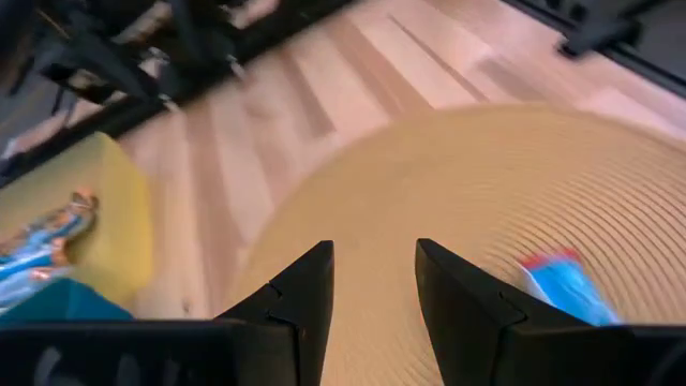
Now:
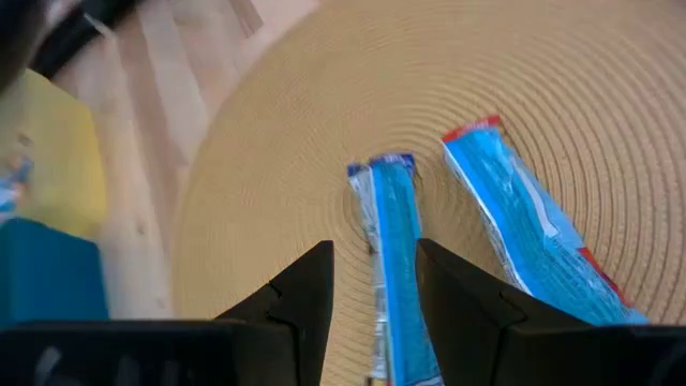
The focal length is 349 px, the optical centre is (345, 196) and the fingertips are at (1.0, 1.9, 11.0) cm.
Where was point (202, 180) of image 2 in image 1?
[262, 264]
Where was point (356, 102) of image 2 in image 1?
[430, 214]
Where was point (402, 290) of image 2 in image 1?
out of view
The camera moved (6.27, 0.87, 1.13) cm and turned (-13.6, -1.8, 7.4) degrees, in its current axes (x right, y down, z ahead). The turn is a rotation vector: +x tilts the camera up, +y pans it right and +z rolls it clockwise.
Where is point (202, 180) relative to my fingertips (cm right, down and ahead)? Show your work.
Same point in image 1: (262, 264)
Lens distortion: small
Corrected for the turn = (262, 264) rotated by (13.6, 1.8, -7.4) degrees = (279, 189)
Disparity in x = 279 − 202 = 77 px
Pixels from centre = 279 − 345 = -66 px
Depth = (focal length × move right − pixels from centre × move ahead) ÷ disparity = (349 × 6.27 − (-66) × 1.13) ÷ 77 = (2188.23 − (-74.58)) ÷ 77 = 2262.81 ÷ 77 = 29.4 cm
Right of the camera ≈ -12.2 cm
Down from the camera ≈ -1.4 cm
From the fingertips = (right, down, depth) − fingertips = (-12.2, -1.4, 29.4) − (1.0, 1.9, 11.0) = (-13.2, -3.3, 18.4) cm
Between the fingers? no
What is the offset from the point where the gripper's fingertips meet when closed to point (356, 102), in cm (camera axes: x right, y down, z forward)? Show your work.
Same point in image 1: (430, 214)
Lens distortion: small
Corrected for the turn = (430, 214) rotated by (13.6, 1.8, -7.4) degrees = (440, 118)
Disparity in x = 440 − 356 = 84 px
Pixels from centre = 440 − 345 = 95 px
Depth = (focal length × move right − pixels from centre × move ahead) ÷ disparity = (349 × 6.27 − 95 × 1.13) ÷ 84 = (2188.23 − 107.35) ÷ 84 = 2080.88 ÷ 84 = 24.8 cm
Right of the camera = (x − centre x) × depth ÷ focal length = (356 − 345) × 24.8 ÷ 349 = 0.8 cm
Down from the camera = (y − centre y) × depth ÷ focal length = (102 − 196) × 24.8 ÷ 349 = -6.7 cm
From the fingertips = (right, down, depth) − fingertips = (0.8, -6.7, 24.8) − (1.0, 1.9, 11.0) = (-0.2, -8.6, 13.8) cm
Between the fingers? no
